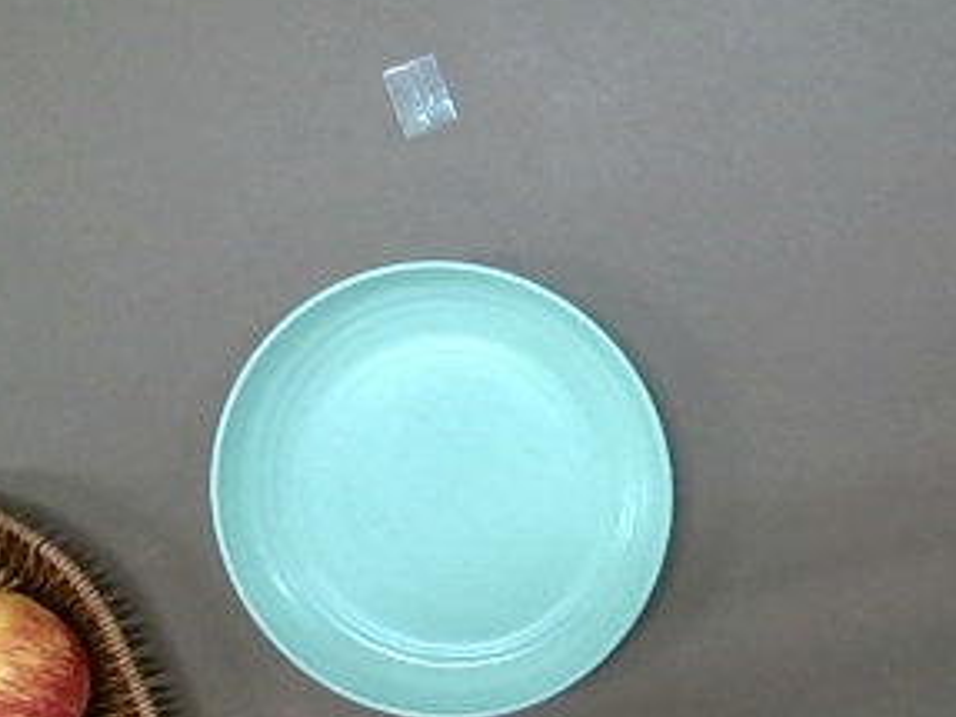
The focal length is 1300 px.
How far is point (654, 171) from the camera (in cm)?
55.0
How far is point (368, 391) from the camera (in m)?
0.566
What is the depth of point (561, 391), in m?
0.561
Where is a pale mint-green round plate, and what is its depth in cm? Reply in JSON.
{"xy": [438, 455], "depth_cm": 56.9}
